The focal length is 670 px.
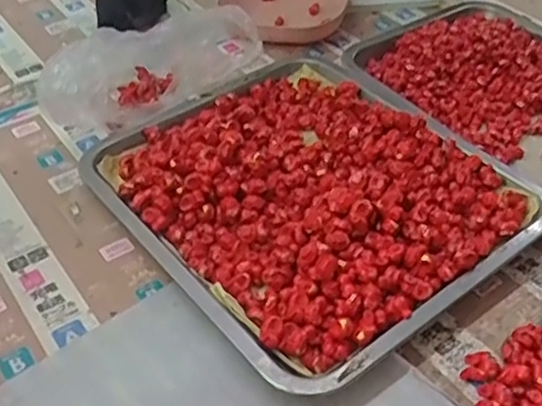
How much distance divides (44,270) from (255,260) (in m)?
0.153

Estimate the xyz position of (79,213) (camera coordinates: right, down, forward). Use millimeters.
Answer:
(-150, 8, 539)

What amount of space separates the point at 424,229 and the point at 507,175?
0.333ft

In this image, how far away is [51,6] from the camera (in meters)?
0.794

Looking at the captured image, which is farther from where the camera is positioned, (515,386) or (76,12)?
(76,12)

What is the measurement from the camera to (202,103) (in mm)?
602

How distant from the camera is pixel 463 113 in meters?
0.605

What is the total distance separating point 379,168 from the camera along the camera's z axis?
1.723 ft

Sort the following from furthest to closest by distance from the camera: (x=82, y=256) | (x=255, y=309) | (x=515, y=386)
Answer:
(x=82, y=256) → (x=255, y=309) → (x=515, y=386)

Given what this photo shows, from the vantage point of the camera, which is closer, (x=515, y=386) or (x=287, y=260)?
(x=515, y=386)

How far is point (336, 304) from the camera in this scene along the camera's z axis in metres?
0.433

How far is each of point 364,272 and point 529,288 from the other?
4.87 inches

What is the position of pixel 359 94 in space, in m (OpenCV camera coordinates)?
(0.081, -0.099, 0.607)

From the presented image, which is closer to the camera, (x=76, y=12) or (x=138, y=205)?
(x=138, y=205)

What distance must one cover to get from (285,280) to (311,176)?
100 millimetres

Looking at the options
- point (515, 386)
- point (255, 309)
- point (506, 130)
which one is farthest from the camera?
point (506, 130)

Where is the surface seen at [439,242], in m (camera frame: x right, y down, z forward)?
(0.118, 0.027, 0.462)

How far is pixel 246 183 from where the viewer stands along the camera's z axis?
1.701 feet

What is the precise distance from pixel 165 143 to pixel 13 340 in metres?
0.193

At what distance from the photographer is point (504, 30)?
2.161 ft

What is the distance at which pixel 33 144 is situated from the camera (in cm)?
60.8

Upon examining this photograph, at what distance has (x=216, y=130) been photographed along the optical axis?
1.829ft

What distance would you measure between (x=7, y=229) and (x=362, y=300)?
28.2 centimetres
